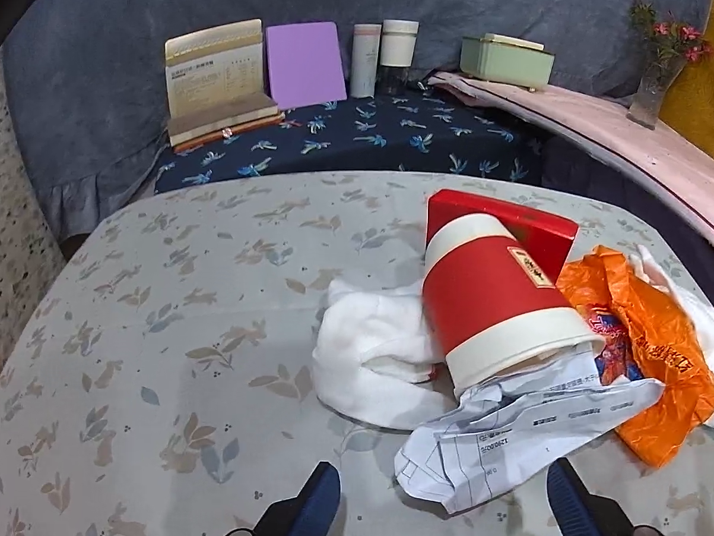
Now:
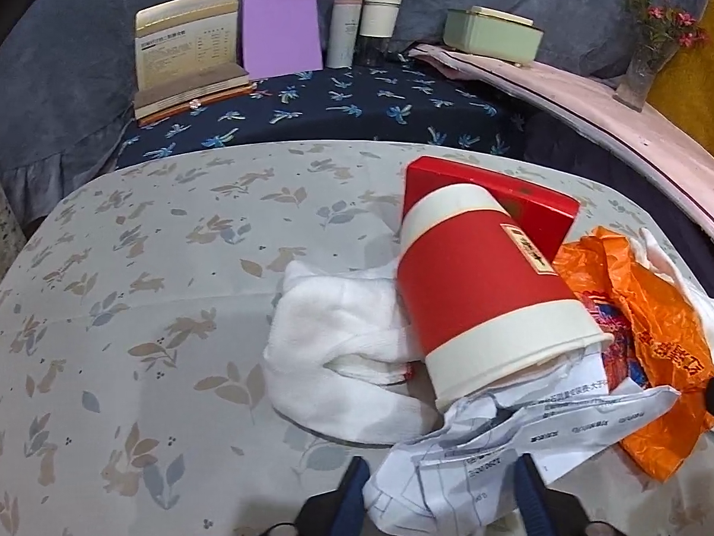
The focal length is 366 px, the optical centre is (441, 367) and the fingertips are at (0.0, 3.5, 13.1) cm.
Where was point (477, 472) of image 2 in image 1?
[488, 449]
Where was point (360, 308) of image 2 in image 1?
[392, 318]
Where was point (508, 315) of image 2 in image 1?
[511, 320]
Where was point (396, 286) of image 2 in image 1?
[422, 300]
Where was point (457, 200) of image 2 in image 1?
[471, 228]
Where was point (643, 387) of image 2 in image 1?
[632, 381]
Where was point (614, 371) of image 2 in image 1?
[613, 372]
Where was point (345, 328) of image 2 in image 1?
[379, 334]
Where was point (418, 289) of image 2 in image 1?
[440, 302]
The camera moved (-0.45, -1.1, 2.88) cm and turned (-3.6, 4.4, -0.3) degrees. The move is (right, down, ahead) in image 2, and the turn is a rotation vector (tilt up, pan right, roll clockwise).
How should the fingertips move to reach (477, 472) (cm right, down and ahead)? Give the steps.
Same point in image 1: (488, 449)
Lens distortion: small
Corrected for the turn = (488, 449) rotated by (3.6, -4.4, 0.3) degrees = (459, 425)
Disparity in y = 425 - 472 = -47 px
Pixels from centre = 425 - 367 = 58 px
Depth = (focal length × move down - pixels from centre × move ahead) / disparity = (366 × (-1.1) - 58 × 2.88) / (-47) = (-402.6 - 167.04) / (-47) = -569.64 / (-47) = 12.1 cm
Right of the camera = (x - centre x) × depth / focal length = (477 - 441) × 12.1 / 366 = 1.2 cm
Down from the camera = (y - centre y) × depth / focal length = (472 - 367) × 12.1 / 366 = 3.5 cm
Offset = (right, down, depth) - fingertips = (1.2, 3.5, 12.1) - (0.0, 3.5, 13.1) = (1.2, 0.0, -1.0) cm
Between the fingers? yes
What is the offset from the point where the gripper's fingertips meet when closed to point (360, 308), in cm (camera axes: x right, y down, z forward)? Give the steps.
Same point in image 1: (392, 318)
Lens distortion: too large to triangulate
Depth by eye ≈ 13.8 cm
Right of the camera = (x - centre x) × depth / focal length = (360 - 441) × 13.8 / 366 = -3.1 cm
Down from the camera = (y - centre y) × depth / focal length = (308 - 367) × 13.8 / 366 = -2.2 cm
Offset = (right, down, depth) - fingertips = (-3.1, -2.2, 13.8) - (0.0, 3.5, 13.1) = (-3.1, -5.7, 0.7) cm
Between the fingers? no
